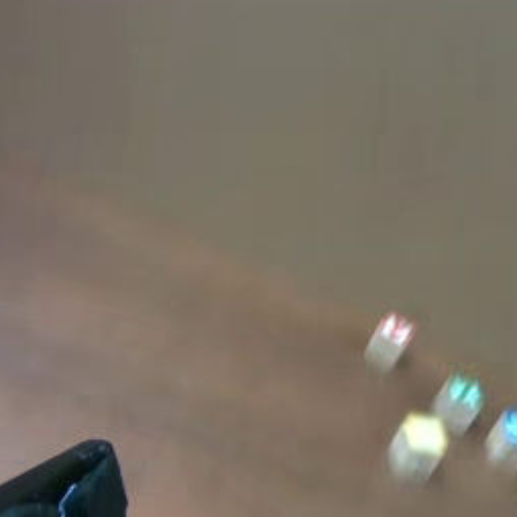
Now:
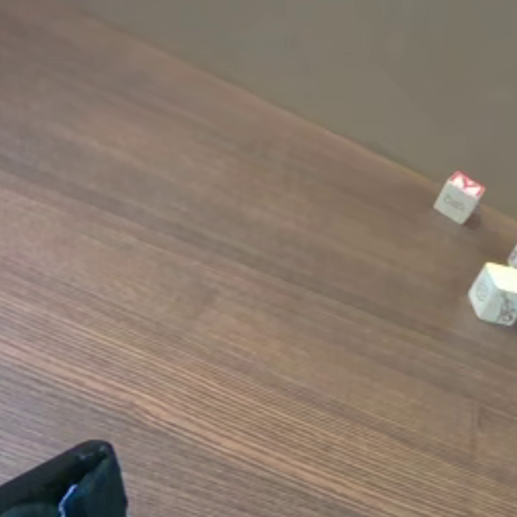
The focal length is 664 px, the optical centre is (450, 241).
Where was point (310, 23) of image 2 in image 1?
[252, 180]
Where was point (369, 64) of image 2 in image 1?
[306, 216]
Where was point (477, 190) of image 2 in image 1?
[408, 331]
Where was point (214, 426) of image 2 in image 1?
out of view
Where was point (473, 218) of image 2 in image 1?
[403, 361]
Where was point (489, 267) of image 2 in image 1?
[409, 420]
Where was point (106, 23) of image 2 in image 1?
[60, 177]
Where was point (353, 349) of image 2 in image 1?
out of view
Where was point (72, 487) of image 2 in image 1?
on the gripper
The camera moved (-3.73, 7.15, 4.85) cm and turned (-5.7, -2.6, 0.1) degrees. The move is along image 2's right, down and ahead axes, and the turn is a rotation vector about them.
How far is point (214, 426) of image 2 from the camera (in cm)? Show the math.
In image 1: out of view, so can't triangulate
Estimated depth ~ 29.4 cm
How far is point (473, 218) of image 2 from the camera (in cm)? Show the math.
In image 1: (403, 361)
Lens distortion: small
With the camera's turn undone = (403, 361) rotated by (5.7, 2.6, -0.1) degrees = (434, 294)
Parallax in y = 294 - 218 = 76 px
Pixels from centre = 294 - 241 = 53 px
Depth = (focal length * move down - pixels from centre * move ahead) / parallax = (664 * 7.15 - 53 * 4.85) / 76 = (4747.6 - 257.05) / 76 = 4490.55 / 76 = 59.1 cm
